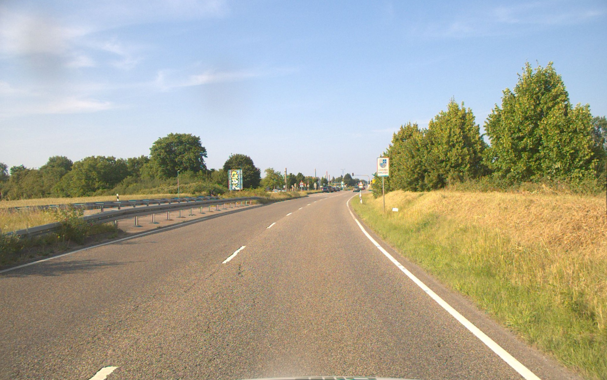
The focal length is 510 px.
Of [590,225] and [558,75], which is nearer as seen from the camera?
[590,225]

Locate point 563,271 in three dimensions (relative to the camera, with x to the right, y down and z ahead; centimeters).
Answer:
(359, 114, 719)

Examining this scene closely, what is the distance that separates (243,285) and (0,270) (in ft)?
14.8

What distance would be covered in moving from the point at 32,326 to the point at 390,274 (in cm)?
582

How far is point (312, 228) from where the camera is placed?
19217 millimetres

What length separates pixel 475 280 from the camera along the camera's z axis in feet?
25.5

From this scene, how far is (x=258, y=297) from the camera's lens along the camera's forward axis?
711cm

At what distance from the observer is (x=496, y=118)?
64.4 feet

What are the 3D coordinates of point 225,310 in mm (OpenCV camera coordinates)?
(-1045, 1494, 6464)

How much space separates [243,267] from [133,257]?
8.85 ft

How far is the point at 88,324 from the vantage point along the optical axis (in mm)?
5672

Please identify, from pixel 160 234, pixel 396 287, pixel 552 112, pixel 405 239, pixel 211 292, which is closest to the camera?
pixel 211 292

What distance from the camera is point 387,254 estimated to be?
12.0m

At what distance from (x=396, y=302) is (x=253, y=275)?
2.94 metres

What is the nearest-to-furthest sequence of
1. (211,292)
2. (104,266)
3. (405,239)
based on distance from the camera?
(211,292)
(104,266)
(405,239)

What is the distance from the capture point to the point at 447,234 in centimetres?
1295

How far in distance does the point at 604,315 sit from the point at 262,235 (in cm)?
1156

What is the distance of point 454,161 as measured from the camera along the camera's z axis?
107 ft

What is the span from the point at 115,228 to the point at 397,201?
18543mm

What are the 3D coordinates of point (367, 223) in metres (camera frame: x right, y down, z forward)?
(2.53, 1.49, 22.06)

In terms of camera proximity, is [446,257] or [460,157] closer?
[446,257]

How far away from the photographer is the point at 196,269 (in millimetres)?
9528

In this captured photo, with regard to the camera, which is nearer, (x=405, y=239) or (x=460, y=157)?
(x=405, y=239)
